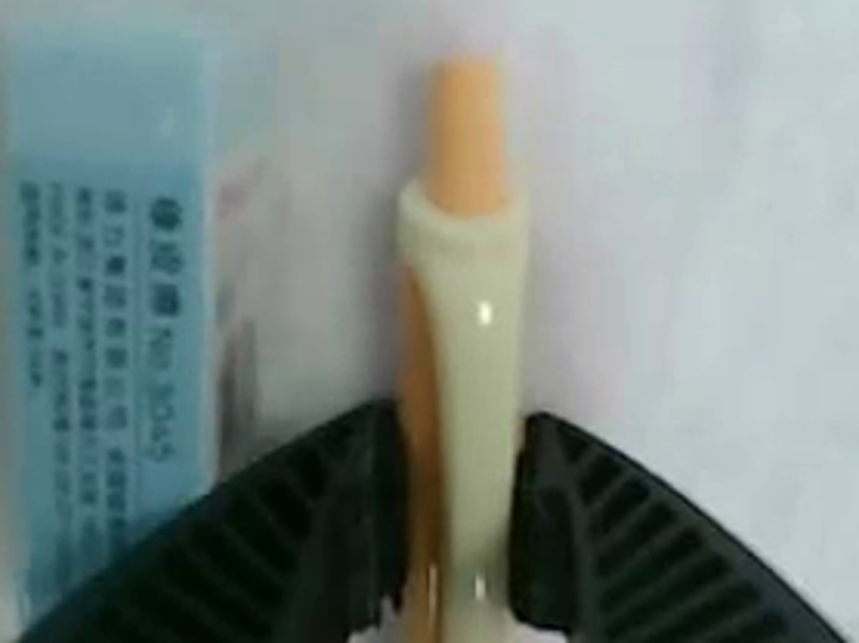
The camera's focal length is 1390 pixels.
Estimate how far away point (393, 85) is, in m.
0.129
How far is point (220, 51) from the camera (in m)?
0.118
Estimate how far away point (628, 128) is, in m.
0.128
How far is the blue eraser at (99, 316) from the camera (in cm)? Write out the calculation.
Physical size ≈ 2.3 cm
Edge pixels: (7, 316), (258, 316)
Size in the image = 258 - 7 = 251 px
Distance = focal length × physical size / size in the image = 1390 × 2.3 / 251 = 12.7 cm
